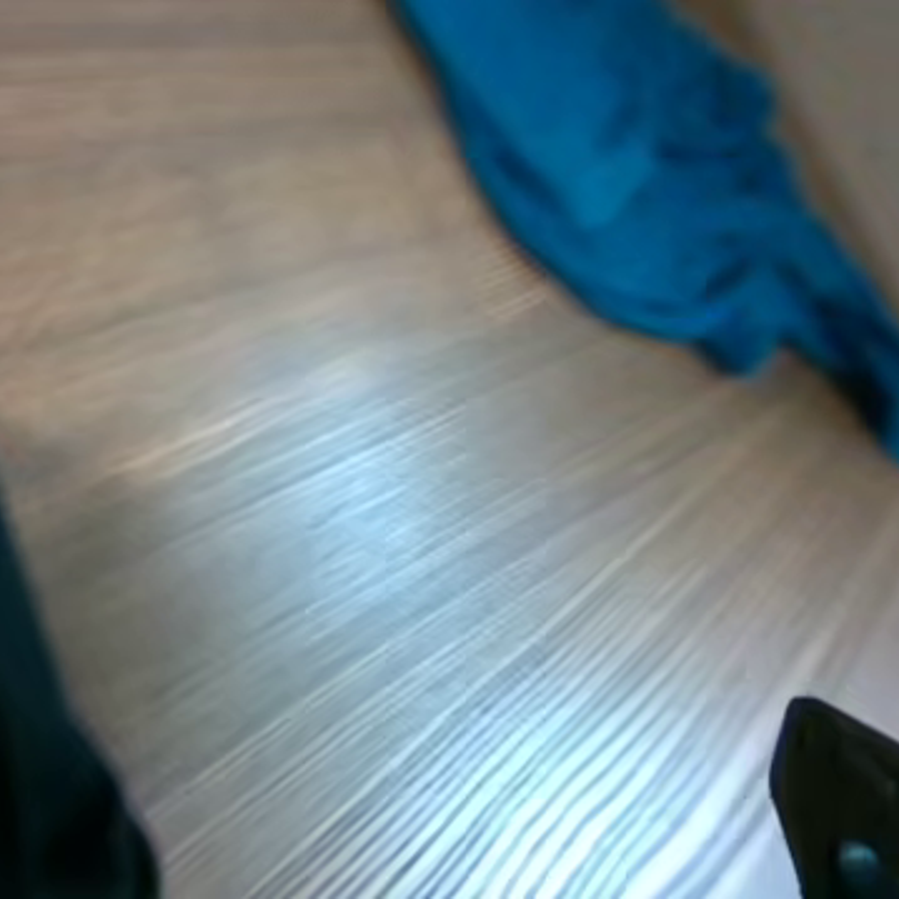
**Question:** Check whether the blue garment at (627,164) sits less than 34 inches away from the jaw tips. (Y/N)
**Answer:** Y.

